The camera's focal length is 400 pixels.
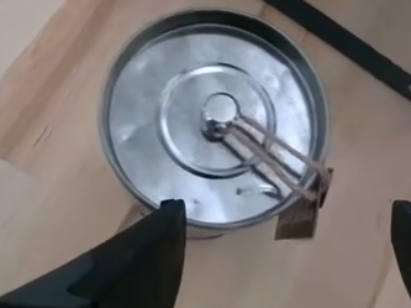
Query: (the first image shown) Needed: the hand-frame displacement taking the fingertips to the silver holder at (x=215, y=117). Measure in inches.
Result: Approximately 0.9in to the left, 0.9in up and 1.0in forward.
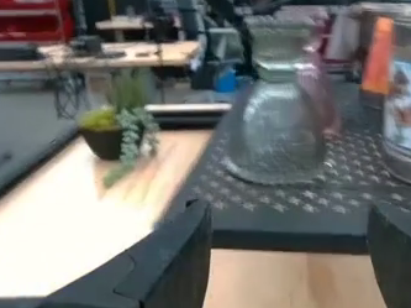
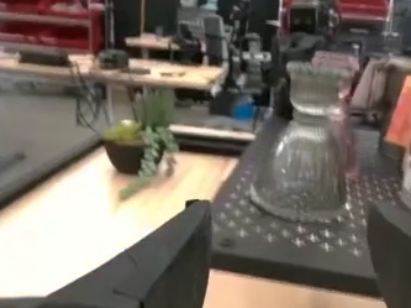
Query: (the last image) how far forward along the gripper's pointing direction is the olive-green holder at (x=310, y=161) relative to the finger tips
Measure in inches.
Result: Around 5.3in to go.
